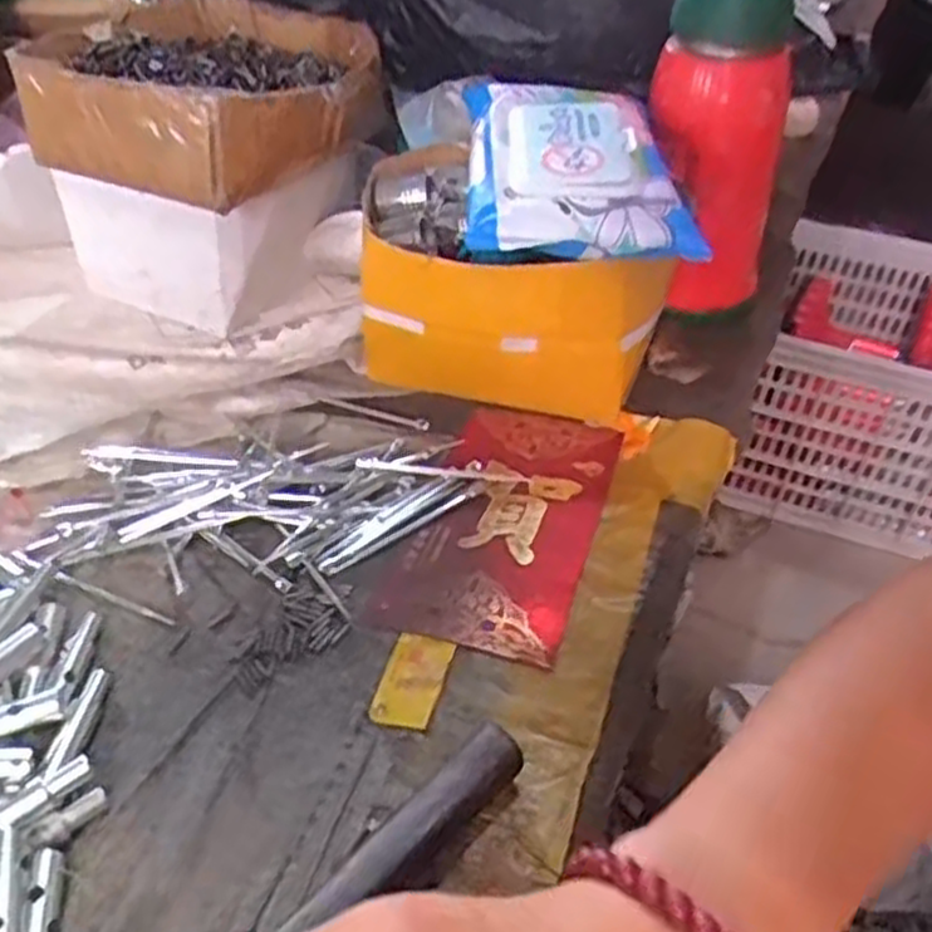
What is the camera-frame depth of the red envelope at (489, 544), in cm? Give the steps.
Edge pixels: (529, 414), (457, 645)
Physical size parallel to the image plane: about 11.8 cm
Size in pixels = sqrt((529 - 457)^2 + (645 - 414)^2) = 242 px
Focal length: about 910 px
Depth = focal length * physical size / size in pixels = 910 * 11.8 / 242 = 44.4 cm
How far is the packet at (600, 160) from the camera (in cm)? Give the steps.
Edge pixels: (463, 239), (704, 239)
Physical size parallel to the image plane: about 12.6 cm
Size in pixels = 704 - 463 = 241 px
Depth = focal length * physical size / size in pixels = 910 * 12.6 / 241 = 47.6 cm
